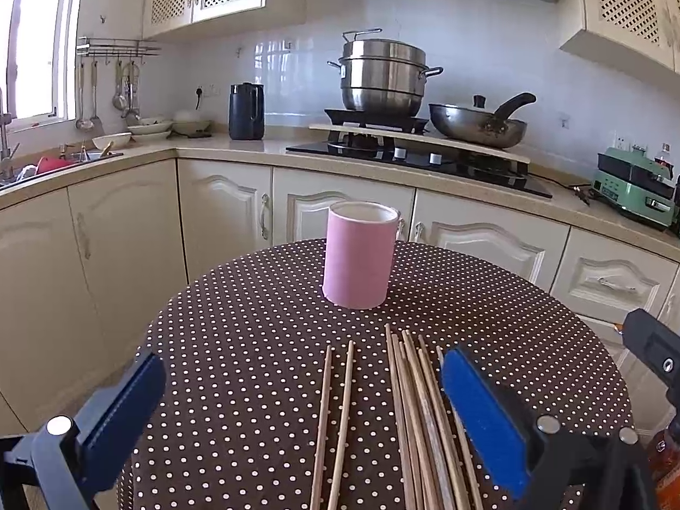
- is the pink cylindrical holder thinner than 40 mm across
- No
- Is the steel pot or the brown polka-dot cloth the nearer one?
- The brown polka-dot cloth is the nearer one.
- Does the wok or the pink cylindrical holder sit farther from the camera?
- The wok, by depth.
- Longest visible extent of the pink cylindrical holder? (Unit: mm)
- My estimate is 136 mm.
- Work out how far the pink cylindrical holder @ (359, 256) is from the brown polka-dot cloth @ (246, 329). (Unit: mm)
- Close to 146 mm.
